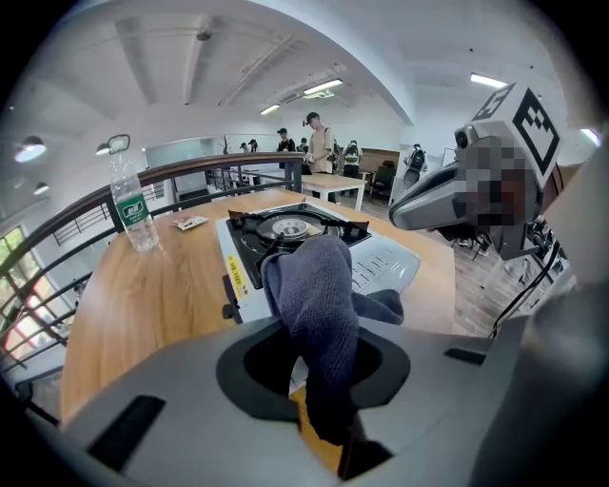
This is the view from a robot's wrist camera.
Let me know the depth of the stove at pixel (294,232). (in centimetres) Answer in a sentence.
Its depth is about 25.8 cm.
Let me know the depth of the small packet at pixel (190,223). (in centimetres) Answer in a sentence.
Its depth is about 41.1 cm.
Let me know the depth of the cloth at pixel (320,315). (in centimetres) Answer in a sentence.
Its depth is about 6.9 cm.
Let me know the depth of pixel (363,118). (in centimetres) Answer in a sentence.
Its depth is about 306.7 cm.
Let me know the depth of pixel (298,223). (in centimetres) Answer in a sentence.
Its depth is about 28.1 cm.
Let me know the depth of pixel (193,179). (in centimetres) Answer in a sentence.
Its depth is about 401.0 cm.
